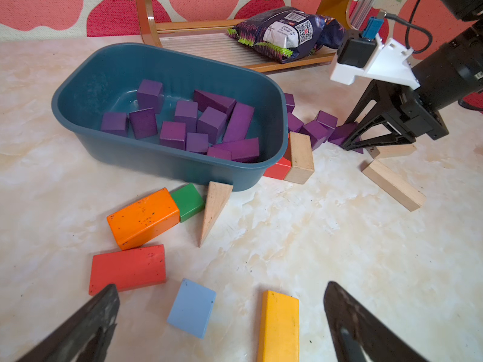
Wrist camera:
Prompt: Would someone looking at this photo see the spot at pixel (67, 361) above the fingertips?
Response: no

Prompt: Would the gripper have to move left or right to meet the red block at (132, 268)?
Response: left

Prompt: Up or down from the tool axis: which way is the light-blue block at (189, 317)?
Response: down

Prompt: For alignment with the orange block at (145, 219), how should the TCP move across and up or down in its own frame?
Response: 0.068 meters left; 0.028 meters down

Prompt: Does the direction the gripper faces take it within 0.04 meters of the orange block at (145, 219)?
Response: no

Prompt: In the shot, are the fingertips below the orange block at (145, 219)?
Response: yes

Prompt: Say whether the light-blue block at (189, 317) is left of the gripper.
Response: yes

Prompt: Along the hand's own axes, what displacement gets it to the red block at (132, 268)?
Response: 0.074 meters left; 0.057 meters down; 0.061 meters forward

